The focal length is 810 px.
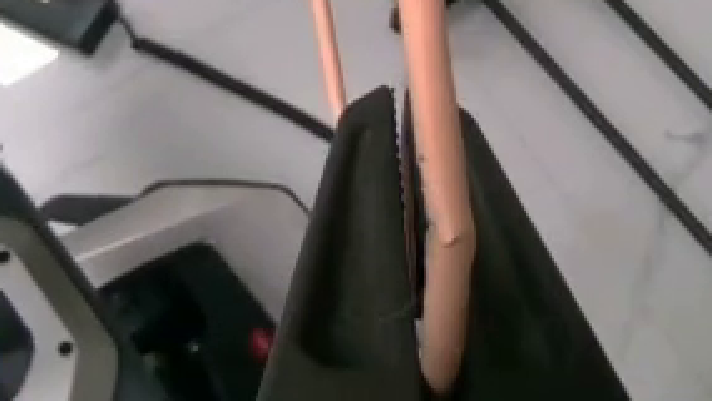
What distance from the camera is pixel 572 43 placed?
120.3 centimetres

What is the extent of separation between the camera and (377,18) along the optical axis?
124.4cm

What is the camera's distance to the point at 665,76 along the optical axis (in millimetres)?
1175

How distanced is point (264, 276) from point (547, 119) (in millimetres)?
513

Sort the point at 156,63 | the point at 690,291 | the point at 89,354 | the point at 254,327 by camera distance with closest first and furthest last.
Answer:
the point at 89,354 → the point at 254,327 → the point at 690,291 → the point at 156,63

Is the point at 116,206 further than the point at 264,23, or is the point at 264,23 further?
the point at 264,23

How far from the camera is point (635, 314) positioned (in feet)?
3.58

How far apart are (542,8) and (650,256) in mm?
399

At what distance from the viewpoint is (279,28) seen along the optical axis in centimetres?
124.9

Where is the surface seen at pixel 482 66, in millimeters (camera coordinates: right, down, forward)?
(188, -201, 1205)

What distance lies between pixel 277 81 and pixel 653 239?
58.2 centimetres

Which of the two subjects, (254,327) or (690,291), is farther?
(690,291)

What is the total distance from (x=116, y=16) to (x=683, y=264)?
3.013ft

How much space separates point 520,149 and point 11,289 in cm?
86.6

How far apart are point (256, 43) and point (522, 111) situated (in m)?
0.42

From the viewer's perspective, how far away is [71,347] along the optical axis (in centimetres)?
40.6

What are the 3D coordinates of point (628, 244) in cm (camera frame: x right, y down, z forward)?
(36.8, 5.8, 111.8)

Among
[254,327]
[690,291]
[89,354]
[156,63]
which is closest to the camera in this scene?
[89,354]

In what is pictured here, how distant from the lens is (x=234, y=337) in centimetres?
86.1

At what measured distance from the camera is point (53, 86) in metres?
1.25

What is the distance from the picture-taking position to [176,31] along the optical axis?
4.118ft

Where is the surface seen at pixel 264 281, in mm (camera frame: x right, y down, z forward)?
(-99, 87, 883)

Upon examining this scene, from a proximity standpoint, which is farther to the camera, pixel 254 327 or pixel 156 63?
pixel 156 63
